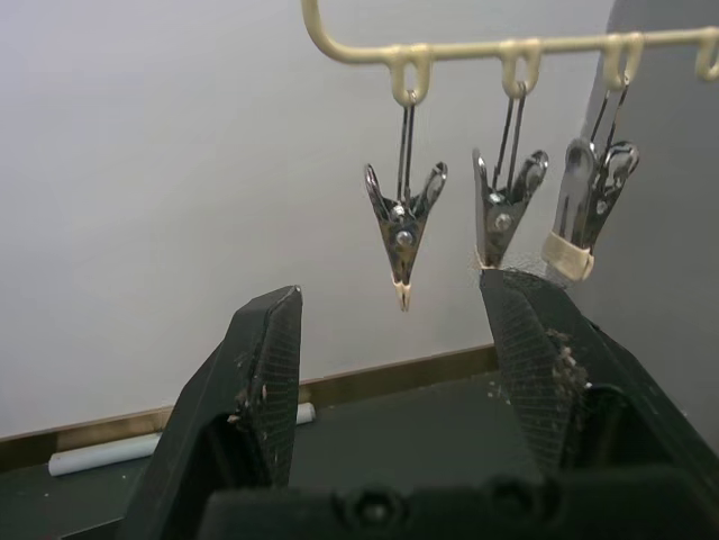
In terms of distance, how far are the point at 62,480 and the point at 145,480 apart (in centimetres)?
114.5

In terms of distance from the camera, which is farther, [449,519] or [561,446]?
[561,446]

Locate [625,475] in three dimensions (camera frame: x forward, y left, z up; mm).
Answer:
(54, -32, -26)

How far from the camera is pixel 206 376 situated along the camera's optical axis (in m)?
0.069

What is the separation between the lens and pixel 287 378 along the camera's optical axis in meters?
0.085

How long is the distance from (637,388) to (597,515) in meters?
0.023

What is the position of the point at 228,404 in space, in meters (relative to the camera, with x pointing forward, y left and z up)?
(0.064, 0.020, -0.020)

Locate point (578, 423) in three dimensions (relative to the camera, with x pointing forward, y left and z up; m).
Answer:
(0.066, -0.032, -0.024)

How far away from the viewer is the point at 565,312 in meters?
0.076

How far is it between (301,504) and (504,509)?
0.079 feet

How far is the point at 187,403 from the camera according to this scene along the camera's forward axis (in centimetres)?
6.5

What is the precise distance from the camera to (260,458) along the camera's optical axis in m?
0.068

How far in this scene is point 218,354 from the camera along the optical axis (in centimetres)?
7.3

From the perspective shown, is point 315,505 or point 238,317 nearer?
point 315,505

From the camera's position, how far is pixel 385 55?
14.6cm

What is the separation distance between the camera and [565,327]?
7.2 cm

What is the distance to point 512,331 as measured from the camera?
88 millimetres

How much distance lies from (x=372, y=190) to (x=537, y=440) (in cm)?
11.7

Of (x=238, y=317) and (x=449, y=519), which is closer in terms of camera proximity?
(x=449, y=519)

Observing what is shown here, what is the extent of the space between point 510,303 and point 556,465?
3.0 centimetres

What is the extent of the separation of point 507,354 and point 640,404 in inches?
1.22
